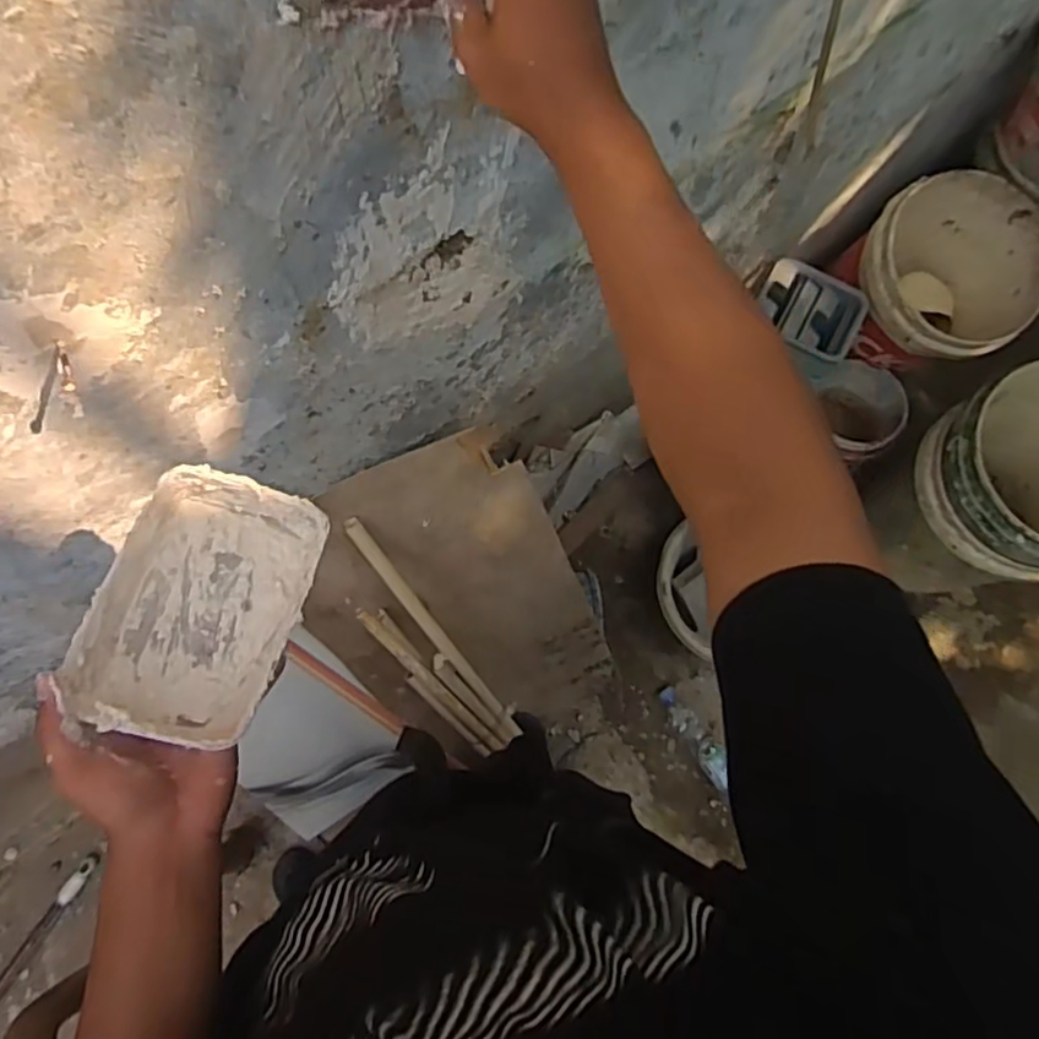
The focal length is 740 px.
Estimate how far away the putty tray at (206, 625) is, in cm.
48.9
